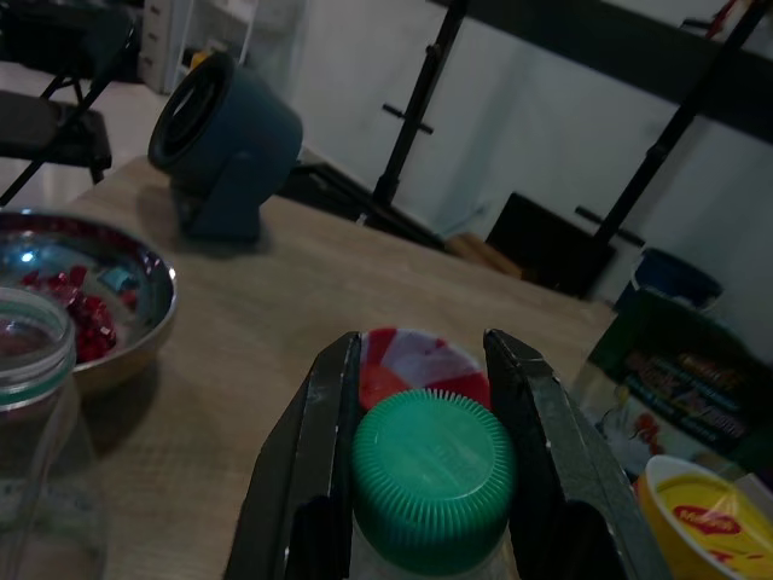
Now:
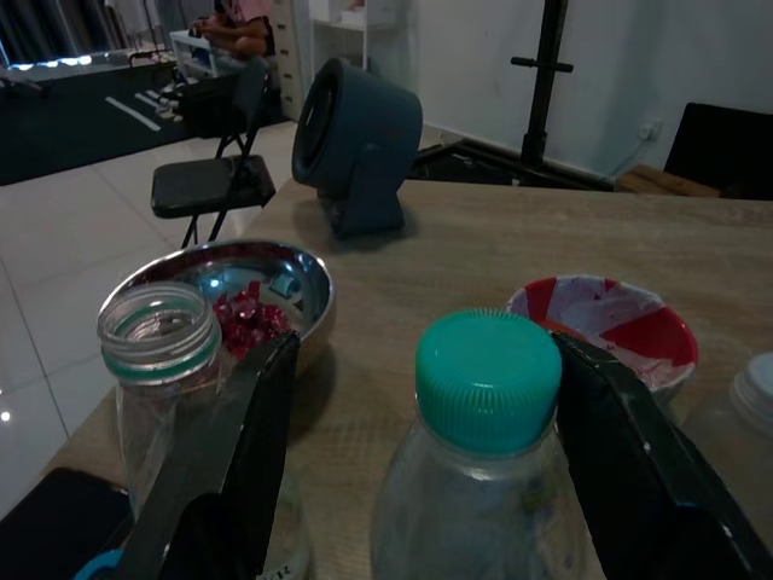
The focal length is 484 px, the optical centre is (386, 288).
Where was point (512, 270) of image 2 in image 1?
[355, 309]
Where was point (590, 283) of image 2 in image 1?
[424, 339]
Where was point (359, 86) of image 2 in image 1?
[247, 92]
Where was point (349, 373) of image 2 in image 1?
[173, 388]
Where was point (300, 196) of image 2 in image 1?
[148, 178]
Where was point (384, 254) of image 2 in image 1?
[232, 266]
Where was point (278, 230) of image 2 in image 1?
[117, 211]
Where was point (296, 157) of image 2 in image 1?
[157, 138]
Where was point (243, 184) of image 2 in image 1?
[72, 139]
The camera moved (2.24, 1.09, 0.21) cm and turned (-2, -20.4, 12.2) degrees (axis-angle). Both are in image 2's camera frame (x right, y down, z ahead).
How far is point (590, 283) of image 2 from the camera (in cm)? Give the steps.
Match in image 1: (424, 339)
Lens distortion: small
With the camera's turn undone = (424, 339) rotated by (2, 20.4, -12.2) degrees = (618, 296)
Parallax in x = 618 − 590 = 28 px
Pixels from centre = 618 − 386 = 232 px
Depth = (focal length × move right − pixels from centre × move ahead) ÷ parallax = (484 × 2.24 − 232 × 0.21) ÷ 28 = (1084.16 − 48.72) ÷ 28 = 1035.44 ÷ 28 = 37.0 cm
